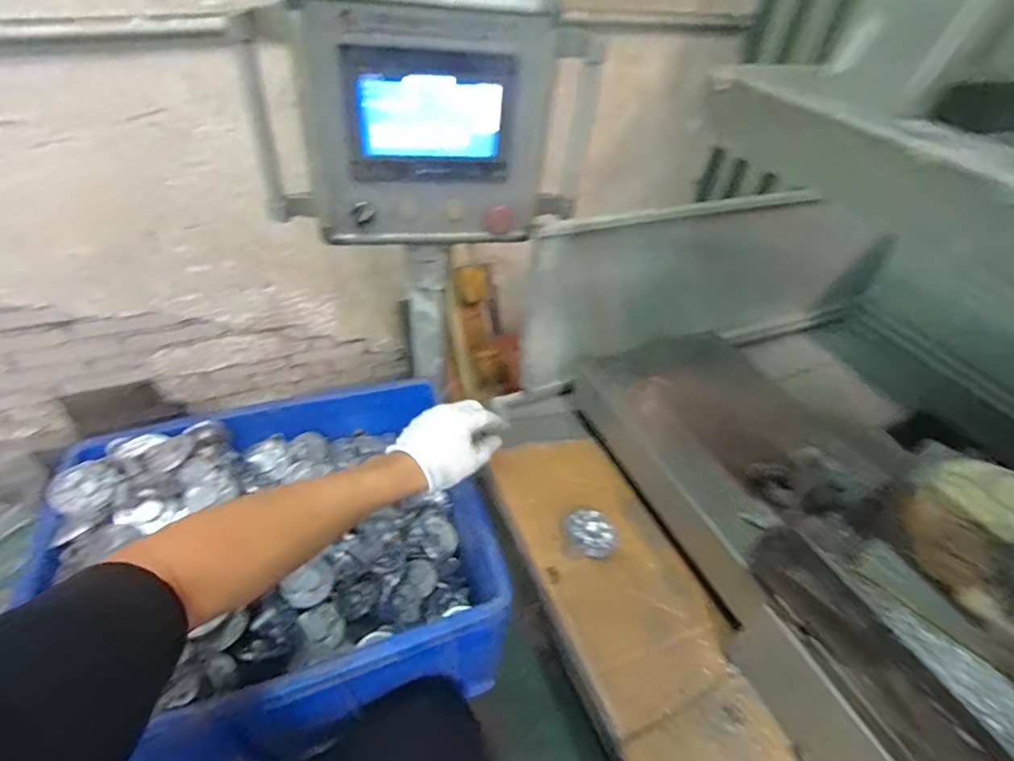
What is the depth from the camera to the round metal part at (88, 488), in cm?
65.7
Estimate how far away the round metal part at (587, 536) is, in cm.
60.5
